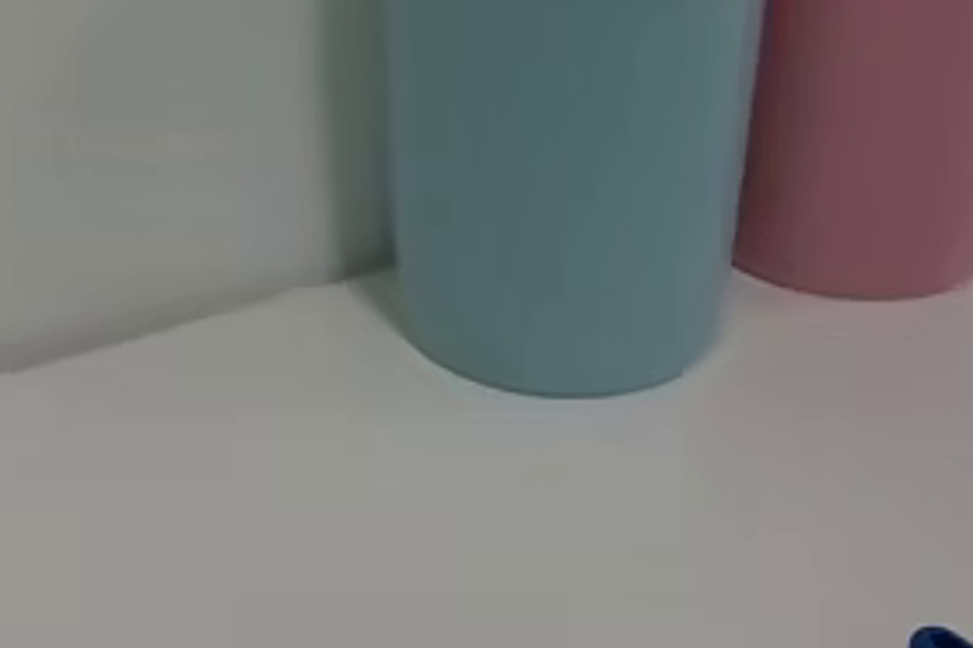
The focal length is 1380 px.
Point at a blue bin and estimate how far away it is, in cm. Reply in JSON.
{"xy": [568, 26], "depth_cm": 50.5}
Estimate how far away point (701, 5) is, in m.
0.511
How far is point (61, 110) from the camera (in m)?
0.579
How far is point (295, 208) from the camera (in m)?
0.652
